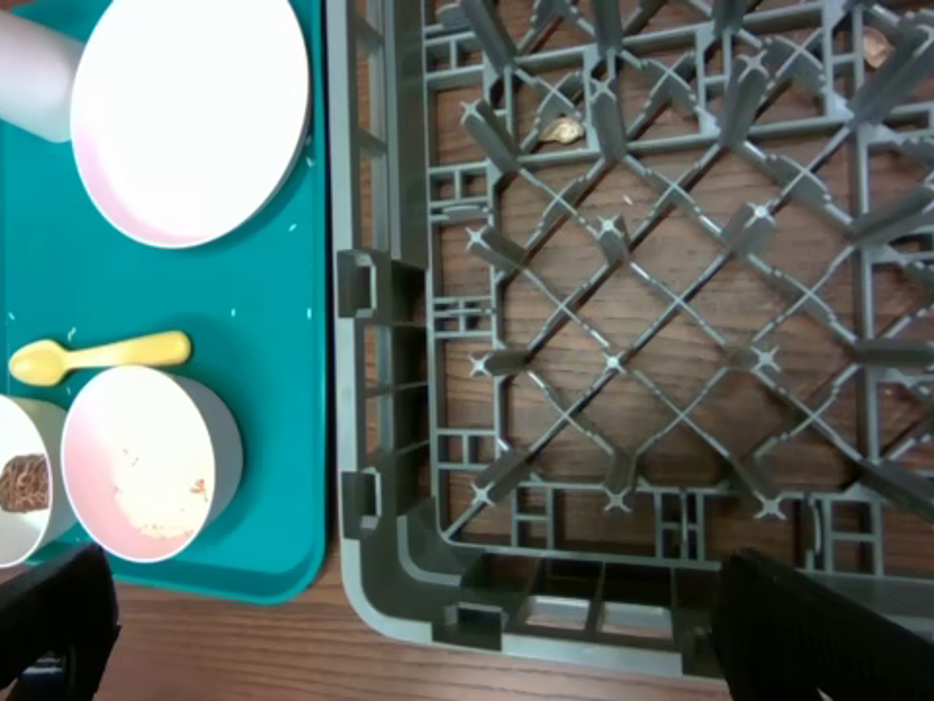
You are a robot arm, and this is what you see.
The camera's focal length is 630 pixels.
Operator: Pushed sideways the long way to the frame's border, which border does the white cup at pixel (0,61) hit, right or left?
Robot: Right.
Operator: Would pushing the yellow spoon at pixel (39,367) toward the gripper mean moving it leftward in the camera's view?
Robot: No.
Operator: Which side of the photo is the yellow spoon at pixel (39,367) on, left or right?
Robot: Left.
